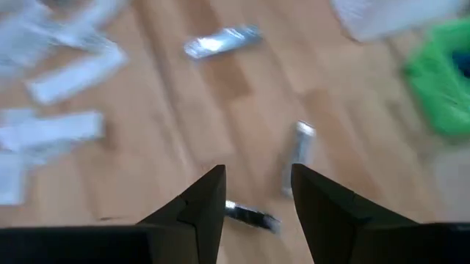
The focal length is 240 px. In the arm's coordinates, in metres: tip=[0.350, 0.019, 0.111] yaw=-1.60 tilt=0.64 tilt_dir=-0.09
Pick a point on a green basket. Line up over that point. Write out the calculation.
Green basket: pixel (439, 83)
Where the gripper would land: (244, 187)
Error right in the picture: about 0.193 m
Error up in the picture: about 0.099 m
Picture right, in the arm's axes = (cos(yaw), sin(yaw)) = (cos(-1.60), sin(-1.60)) = (-0.029, -1.000)
Picture up, in the arm's axes = (-sin(yaw), cos(yaw)) = (1.000, -0.029)
Move = error right * picture right + error up * picture up = 0.193 * (-0.029, -1.000) + 0.099 * (1.000, -0.029) = (0.093, -0.196) m
Goal = tip + move = (0.350, 0.019) + (0.093, -0.196) = (0.443, -0.177) m
Length of the move = sqrt(0.093^2 + (-0.196)^2) = 0.217 m
Already lined up (within 0.02 m)? 0.217 >= 0.02, so no
